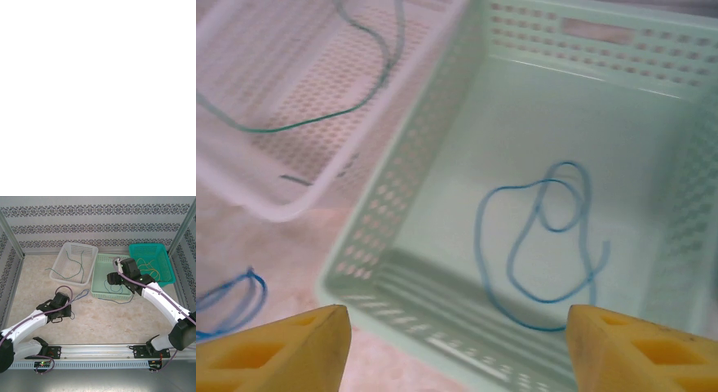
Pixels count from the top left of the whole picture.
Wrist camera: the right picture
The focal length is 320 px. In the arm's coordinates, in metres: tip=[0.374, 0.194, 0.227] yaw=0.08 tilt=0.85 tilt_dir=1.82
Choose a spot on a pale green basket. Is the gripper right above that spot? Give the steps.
Pale green basket: at (441, 139)
Where the gripper would land: (503, 326)
Offset right in the image ≈ -0.055 m
Offset up in the image ≈ 0.192 m
Image right, in the arm's axes = (cos(yaw), sin(yaw)) = (cos(0.08), sin(0.08)) = (0.997, 0.080)
Image up, in the arm's axes = (-sin(yaw), cos(yaw)) = (-0.080, 0.997)
Move = offset right * image right + offset up * image up = -0.055 * (0.997, 0.080) + 0.192 * (-0.080, 0.997) = (-0.070, 0.187) m
Target = tip + move = (0.374, 0.194) + (-0.070, 0.187) = (0.304, 0.381) m
Length of the move = sqrt((-0.070)^2 + 0.187^2) = 0.200 m
Lined up (within 0.02 m)? 0.200 >= 0.02, so no
